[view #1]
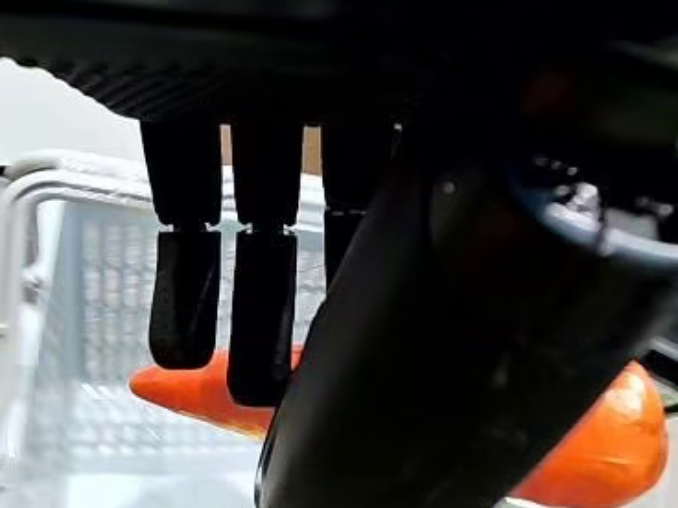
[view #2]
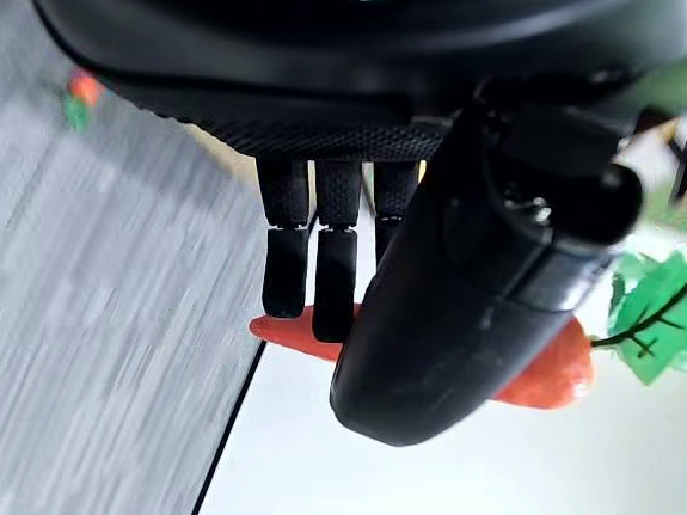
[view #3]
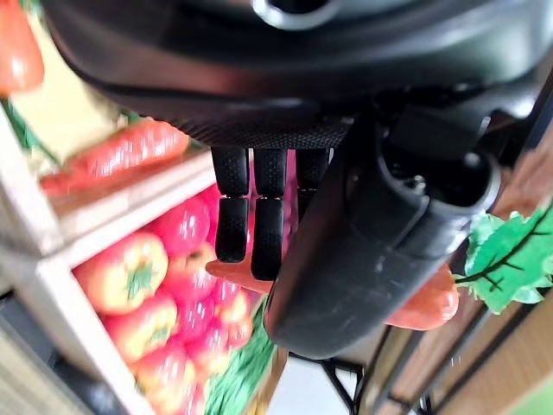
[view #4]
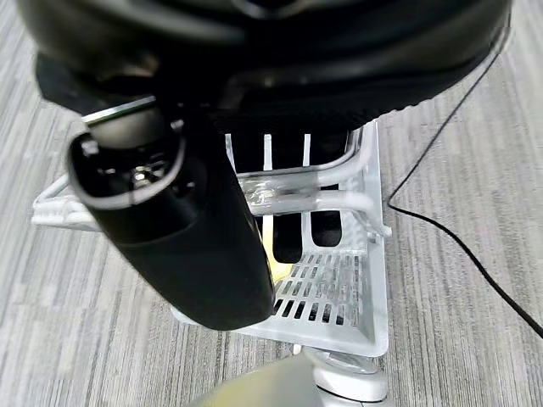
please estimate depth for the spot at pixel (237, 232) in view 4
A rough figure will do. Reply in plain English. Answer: 65 millimeters.
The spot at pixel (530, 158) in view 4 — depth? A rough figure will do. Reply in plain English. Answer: Roughly 591 millimeters from the viewpoint.
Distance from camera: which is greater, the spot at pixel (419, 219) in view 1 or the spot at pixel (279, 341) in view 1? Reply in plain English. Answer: The spot at pixel (279, 341) in view 1, I'd say.
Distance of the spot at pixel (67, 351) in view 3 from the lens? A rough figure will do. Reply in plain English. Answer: 223 millimeters, roughly.
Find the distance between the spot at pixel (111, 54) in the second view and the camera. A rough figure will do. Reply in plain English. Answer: It's 49 millimeters away.
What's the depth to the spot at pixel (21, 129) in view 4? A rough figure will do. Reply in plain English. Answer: I'd say 1010 millimeters.
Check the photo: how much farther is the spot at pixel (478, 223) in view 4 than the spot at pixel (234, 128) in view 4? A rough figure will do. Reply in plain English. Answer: The spot at pixel (478, 223) in view 4 sits 502 millimeters further back.
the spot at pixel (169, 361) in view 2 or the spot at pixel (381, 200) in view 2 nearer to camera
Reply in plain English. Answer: It looks like the spot at pixel (381, 200) in view 2 is nearer.
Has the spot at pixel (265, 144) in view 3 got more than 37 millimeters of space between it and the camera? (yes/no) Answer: yes
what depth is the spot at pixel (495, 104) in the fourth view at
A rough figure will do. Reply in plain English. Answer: The spot at pixel (495, 104) in the fourth view sits about 636 millimeters away.
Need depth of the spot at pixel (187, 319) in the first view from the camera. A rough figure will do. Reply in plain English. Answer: About 129 millimeters from the camera.
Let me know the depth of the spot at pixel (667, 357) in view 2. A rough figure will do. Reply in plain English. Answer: 121 millimeters, roughly.
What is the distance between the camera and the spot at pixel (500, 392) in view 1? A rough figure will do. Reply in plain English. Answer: It's about 66 millimeters away.
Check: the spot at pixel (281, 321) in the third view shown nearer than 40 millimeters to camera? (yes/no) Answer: no
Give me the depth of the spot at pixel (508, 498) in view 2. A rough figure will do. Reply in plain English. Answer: It's 1481 millimeters away.
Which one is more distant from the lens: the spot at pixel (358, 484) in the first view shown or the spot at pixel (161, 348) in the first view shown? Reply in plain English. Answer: The spot at pixel (161, 348) in the first view shown is the more distant one.
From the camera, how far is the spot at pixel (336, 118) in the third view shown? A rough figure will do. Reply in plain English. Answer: Estimated at 58 millimeters.
